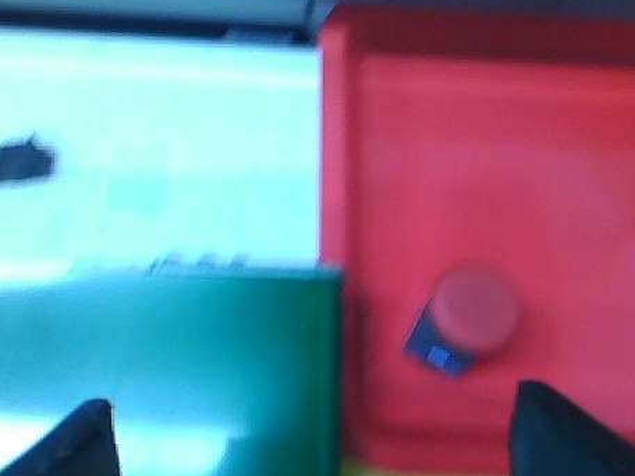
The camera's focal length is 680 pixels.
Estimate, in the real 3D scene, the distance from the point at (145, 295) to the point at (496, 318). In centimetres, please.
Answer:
14.3
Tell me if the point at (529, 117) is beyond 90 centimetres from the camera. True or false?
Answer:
False.
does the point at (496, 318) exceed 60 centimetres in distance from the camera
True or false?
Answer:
False.
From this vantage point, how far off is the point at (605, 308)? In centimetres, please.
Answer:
36.3
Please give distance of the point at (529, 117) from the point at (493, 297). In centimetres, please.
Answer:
15.8
